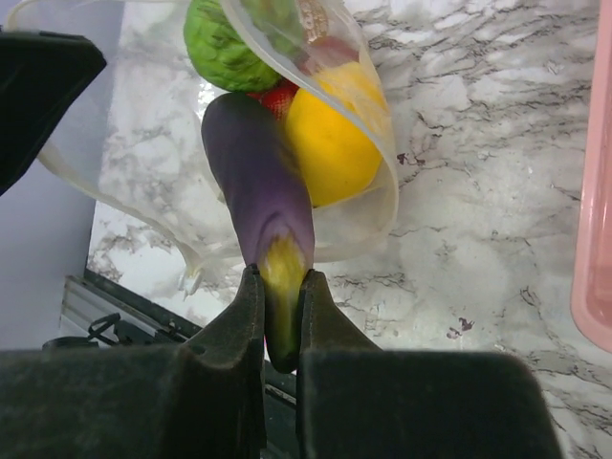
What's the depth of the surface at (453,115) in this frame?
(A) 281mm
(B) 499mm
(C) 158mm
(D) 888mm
(A) 281mm

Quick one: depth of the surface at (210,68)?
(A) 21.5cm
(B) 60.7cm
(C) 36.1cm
(A) 21.5cm

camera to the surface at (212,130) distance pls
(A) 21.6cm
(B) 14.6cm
(A) 21.6cm

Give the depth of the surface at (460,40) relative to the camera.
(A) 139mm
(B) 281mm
(B) 281mm

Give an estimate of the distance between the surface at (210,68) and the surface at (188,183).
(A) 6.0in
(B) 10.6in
(B) 10.6in

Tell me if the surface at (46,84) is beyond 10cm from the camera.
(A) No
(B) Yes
(B) Yes

